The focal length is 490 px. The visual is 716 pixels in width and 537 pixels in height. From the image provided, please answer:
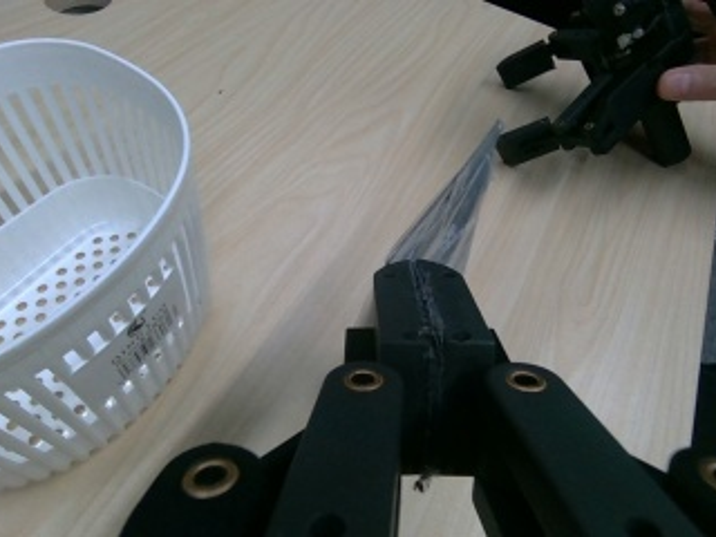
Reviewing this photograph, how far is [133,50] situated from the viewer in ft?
1.211

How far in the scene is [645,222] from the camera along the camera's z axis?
1.067ft

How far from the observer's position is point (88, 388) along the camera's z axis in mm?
162

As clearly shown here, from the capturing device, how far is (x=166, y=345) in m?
0.198

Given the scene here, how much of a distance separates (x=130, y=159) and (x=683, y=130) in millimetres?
363

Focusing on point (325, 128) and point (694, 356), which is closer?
point (694, 356)

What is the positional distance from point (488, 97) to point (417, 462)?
363 mm

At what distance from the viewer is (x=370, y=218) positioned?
0.299m

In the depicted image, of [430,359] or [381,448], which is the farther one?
[430,359]

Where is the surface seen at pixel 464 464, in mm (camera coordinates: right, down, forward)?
(18, 33, 82)

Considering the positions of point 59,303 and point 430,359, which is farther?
point 59,303

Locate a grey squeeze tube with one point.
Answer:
(453, 211)

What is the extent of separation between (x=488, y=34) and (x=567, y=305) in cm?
29.1

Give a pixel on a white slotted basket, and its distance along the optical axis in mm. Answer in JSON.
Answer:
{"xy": [121, 312], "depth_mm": 155}

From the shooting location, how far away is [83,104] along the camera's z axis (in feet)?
0.716

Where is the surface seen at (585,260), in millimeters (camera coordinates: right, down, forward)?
(142, -5, 299)

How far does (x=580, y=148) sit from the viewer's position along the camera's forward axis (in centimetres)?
36.2

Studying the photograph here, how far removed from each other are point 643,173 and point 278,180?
268mm

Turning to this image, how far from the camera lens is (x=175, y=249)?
17.4 cm
